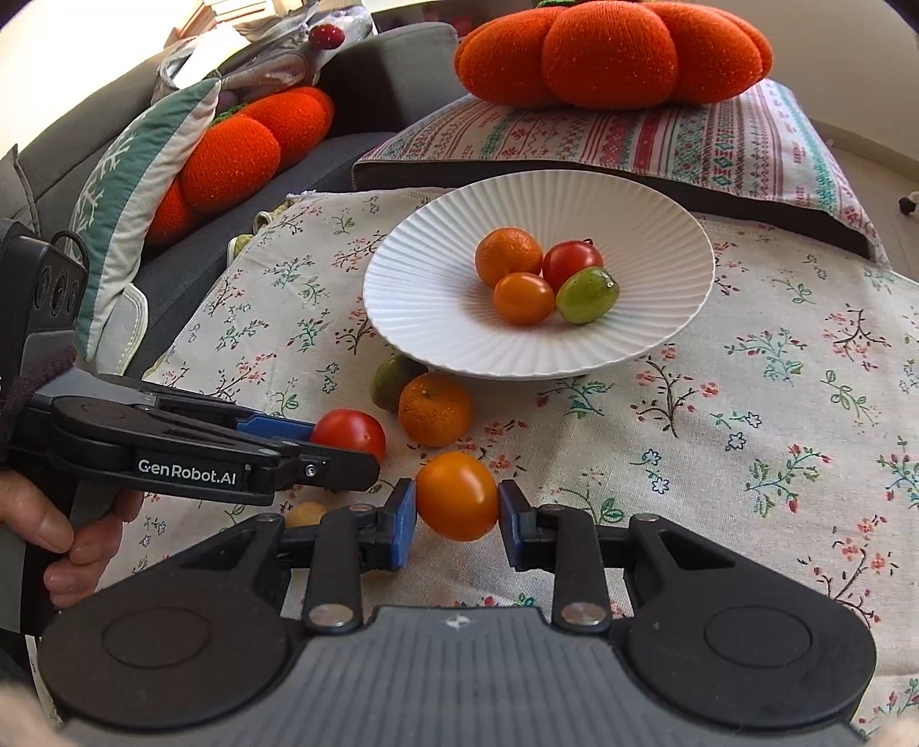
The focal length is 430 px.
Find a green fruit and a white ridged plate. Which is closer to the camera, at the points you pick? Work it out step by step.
Green fruit: pixel (589, 294), depth ≈ 21.3 cm
White ridged plate: pixel (425, 299), depth ≈ 26.1 cm
Compare the depths: 21.3 < 26.1
Answer: green fruit
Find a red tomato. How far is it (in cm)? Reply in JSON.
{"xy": [566, 258], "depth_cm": 23.9}
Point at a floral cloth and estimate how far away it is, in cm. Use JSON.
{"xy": [770, 429], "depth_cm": 17.2}
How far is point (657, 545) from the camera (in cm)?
7.4
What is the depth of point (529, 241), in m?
0.251
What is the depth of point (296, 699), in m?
0.039
